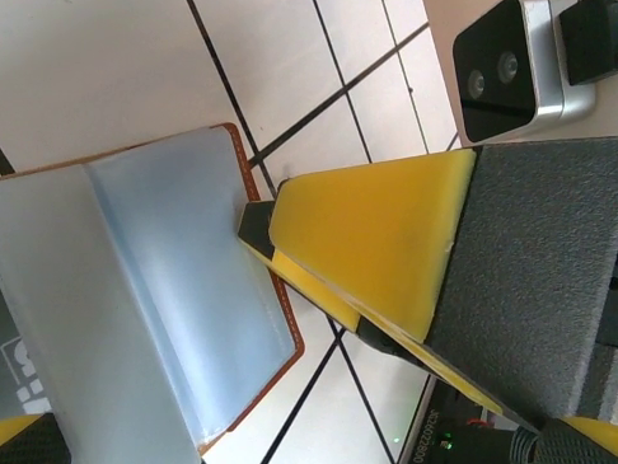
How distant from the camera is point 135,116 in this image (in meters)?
0.165

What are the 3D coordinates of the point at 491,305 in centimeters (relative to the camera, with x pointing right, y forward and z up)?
(3.2, 9.0, -1.3)

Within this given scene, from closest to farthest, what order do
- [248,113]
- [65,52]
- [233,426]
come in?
1. [65,52]
2. [233,426]
3. [248,113]

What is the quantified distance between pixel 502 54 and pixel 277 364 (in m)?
0.138

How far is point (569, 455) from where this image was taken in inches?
3.28

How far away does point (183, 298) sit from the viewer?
0.522ft

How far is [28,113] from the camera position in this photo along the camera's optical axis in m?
0.134

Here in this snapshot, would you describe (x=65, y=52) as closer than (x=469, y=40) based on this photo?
Yes

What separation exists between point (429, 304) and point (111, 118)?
4.61 inches

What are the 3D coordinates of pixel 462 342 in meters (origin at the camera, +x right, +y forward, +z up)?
(0.027, 0.089, -0.020)

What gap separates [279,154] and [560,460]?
0.173 meters

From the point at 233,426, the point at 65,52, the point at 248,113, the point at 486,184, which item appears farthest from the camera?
the point at 248,113

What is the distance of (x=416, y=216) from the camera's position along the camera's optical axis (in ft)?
0.304

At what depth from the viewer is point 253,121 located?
8.54 inches

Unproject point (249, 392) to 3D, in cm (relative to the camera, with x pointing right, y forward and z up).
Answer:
(-2.2, 18.1, -5.9)

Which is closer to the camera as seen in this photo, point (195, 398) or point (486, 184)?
point (486, 184)

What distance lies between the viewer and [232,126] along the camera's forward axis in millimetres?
203

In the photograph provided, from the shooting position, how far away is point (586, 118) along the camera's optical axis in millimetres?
159

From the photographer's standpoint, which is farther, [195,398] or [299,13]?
[299,13]

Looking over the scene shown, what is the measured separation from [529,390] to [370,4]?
1.003ft

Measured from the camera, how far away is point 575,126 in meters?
0.162

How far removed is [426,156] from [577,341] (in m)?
0.043
